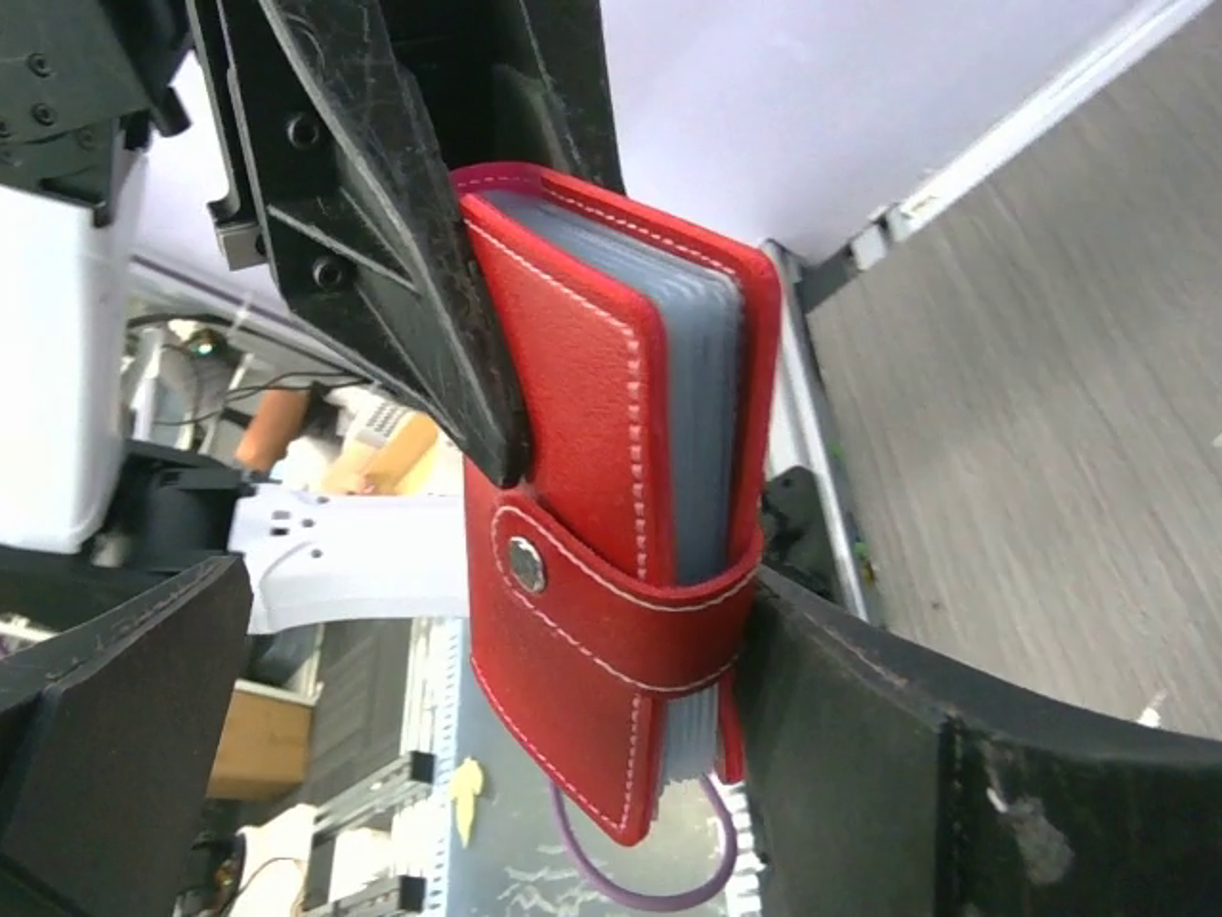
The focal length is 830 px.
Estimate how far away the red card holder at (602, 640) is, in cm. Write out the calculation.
True span ~ 9.5 cm
Edge pixels: (616, 195), (635, 843)
Span in pixels = sqrt((635 - 616)**2 + (843 - 195)**2) = 648 px
Distance = focal length * true span / span in pixels = 830 * 9.5 / 648 = 12.2 cm
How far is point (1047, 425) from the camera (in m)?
0.404
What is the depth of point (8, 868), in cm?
7.4
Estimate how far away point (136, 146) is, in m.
0.273
